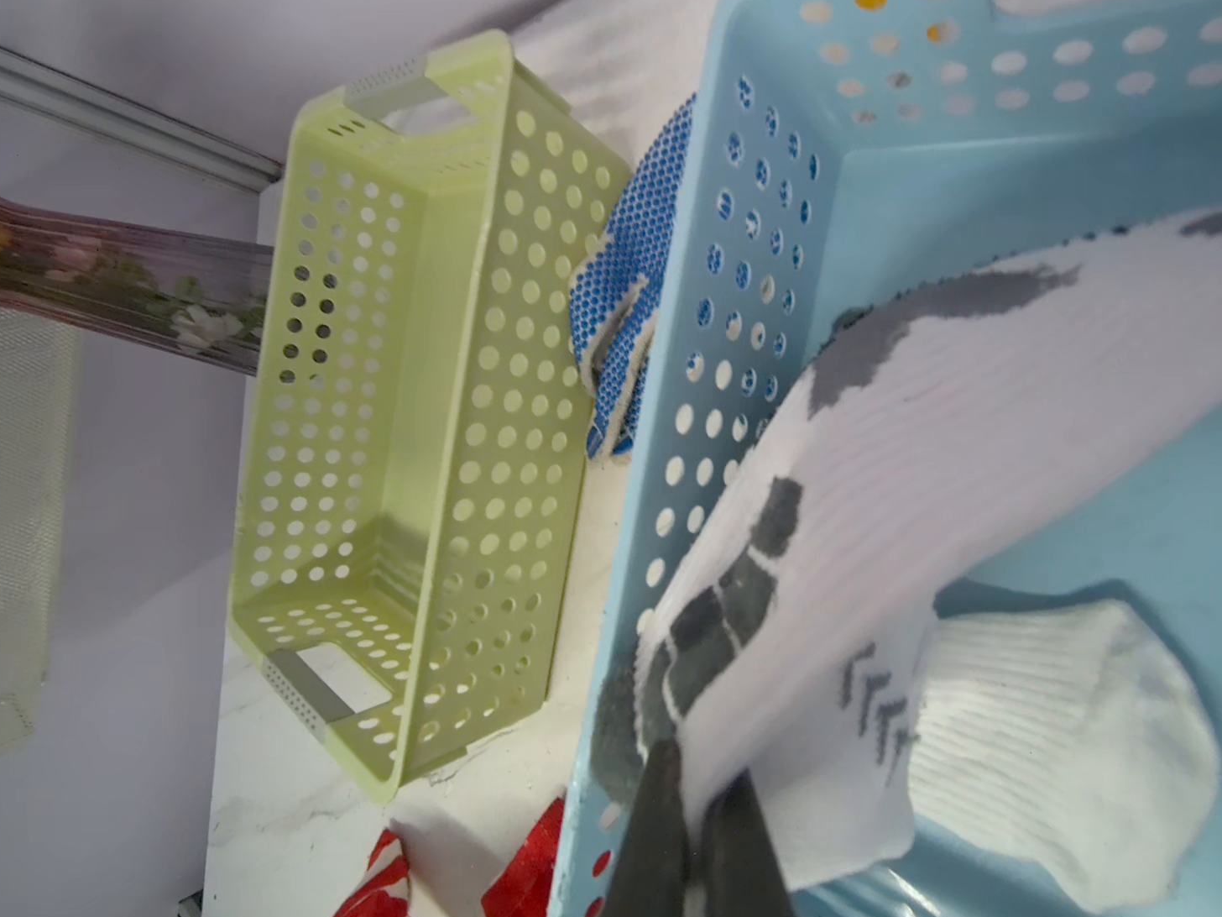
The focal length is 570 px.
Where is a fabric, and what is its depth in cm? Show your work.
Position in the image: (1065, 755)
Opposite edges: (1007, 854), (1131, 609)
Size in pixels = sqrt((1131 - 1007)^2 + (854 - 609)^2) = 275 px
Actual size ≈ 7.6 cm
Distance from the camera = focal length * actual size / size in pixels = 570 * 7.6 / 275 = 15.8 cm
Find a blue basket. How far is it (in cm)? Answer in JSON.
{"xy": [920, 135], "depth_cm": 19.3}
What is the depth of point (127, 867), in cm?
56.2
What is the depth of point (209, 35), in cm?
42.5
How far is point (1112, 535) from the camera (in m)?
0.165
